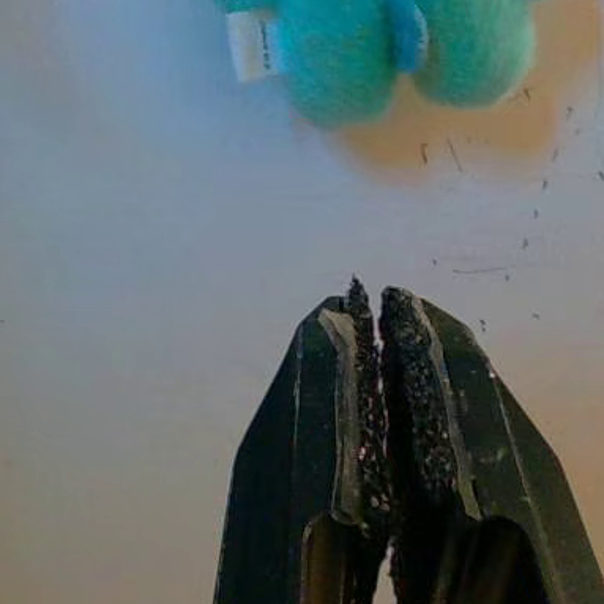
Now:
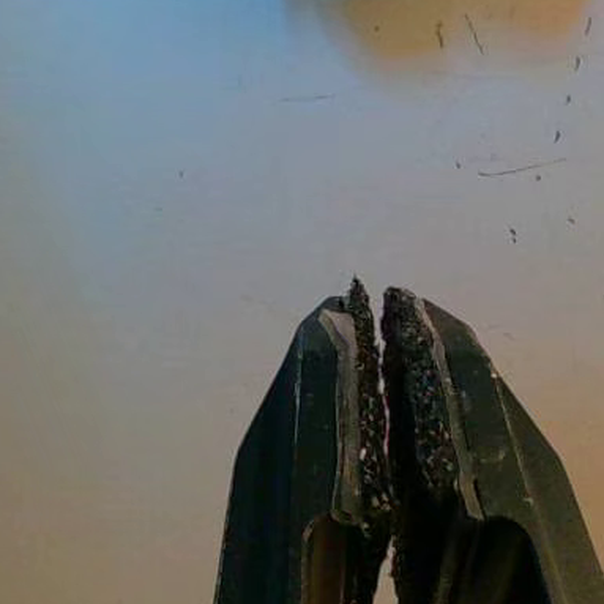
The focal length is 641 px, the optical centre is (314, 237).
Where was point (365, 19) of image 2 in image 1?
[358, 142]
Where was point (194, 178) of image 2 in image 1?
[203, 263]
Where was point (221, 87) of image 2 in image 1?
[231, 190]
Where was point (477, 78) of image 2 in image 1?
[455, 193]
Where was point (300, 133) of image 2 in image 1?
[298, 230]
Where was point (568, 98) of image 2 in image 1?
[536, 214]
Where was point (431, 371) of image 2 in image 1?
on the gripper
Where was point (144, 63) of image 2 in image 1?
[165, 167]
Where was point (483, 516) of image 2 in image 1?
on the gripper
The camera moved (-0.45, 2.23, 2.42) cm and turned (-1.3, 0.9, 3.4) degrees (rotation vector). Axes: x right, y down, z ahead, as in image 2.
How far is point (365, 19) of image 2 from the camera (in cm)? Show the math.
In image 1: (358, 142)
Lens distortion: small
Without the rotation = (358, 142) rotated by (1.3, -0.9, -3.4) degrees = (342, 125)
Parallax in y = 125 - 19 = 106 px
Pixels from centre = 125 - 237 = -112 px
Depth = (focal length * move down - pixels from centre * move ahead) / parallax = (641 * 2.23 - (-112) * 2.42) / 106 = (1429.43 - (-271.04)) / 106 = 1700.47 / 106 = 16.0 cm
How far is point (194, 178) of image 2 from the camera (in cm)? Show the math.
In image 1: (203, 263)
Lens distortion: small
Without the rotation = (203, 263) rotated by (1.3, -0.9, -3.4) degrees = (194, 255)
Parallax in y = 255 - 178 = 77 px
Pixels from centre = 255 - 237 = 18 px
Depth = (focal length * move down - pixels from centre * move ahead) / parallax = (641 * 2.23 - 18 * 2.42) / 77 = (1429.43 - 43.56) / 77 = 1385.87 / 77 = 18.0 cm
